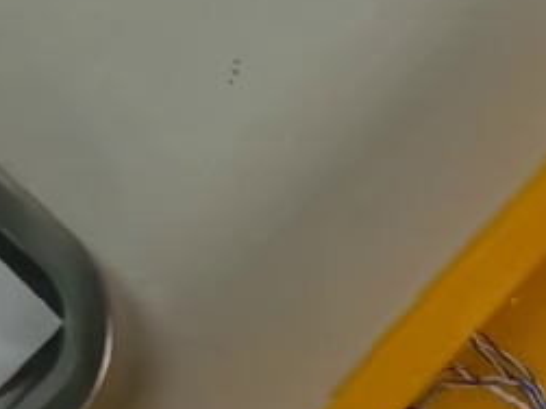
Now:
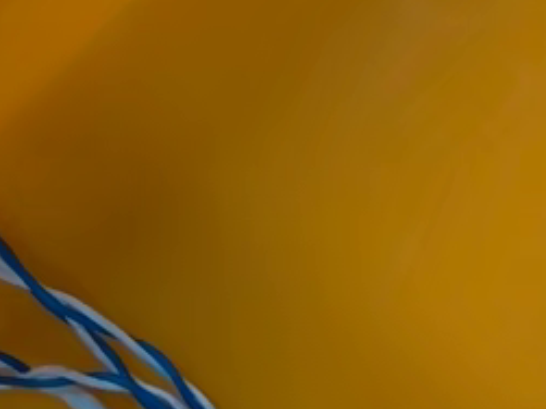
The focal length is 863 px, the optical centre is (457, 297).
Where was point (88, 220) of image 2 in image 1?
[495, 324]
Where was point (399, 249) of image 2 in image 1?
out of view
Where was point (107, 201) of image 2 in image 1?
[502, 316]
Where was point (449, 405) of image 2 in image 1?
out of view
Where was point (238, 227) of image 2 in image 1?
out of view
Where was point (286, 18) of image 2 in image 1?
out of view
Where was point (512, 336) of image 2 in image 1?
out of view
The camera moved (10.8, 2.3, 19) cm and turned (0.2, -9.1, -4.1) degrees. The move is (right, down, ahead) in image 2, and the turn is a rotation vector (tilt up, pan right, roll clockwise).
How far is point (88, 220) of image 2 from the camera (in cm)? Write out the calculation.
Same point in image 1: (495, 324)
Lens distortion: small
With the camera's turn undone = (495, 324) rotated by (-0.2, 9.1, 4.1) degrees = (632, 335)
Parallax in x = 632 - 88 = 544 px
Pixels from centre = 632 - 457 = 175 px
Depth = (focal length * move right - pixels from centre * move ahead) / parallax = (863 * 10.8 - 175 * 19) / 544 = (9320.4 - 3325) / 544 = 5995.4 / 544 = 11.0 cm
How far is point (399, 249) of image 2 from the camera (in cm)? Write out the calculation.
Same point in image 1: out of view, so can't triangulate
Depth by eye: about 11.3 cm
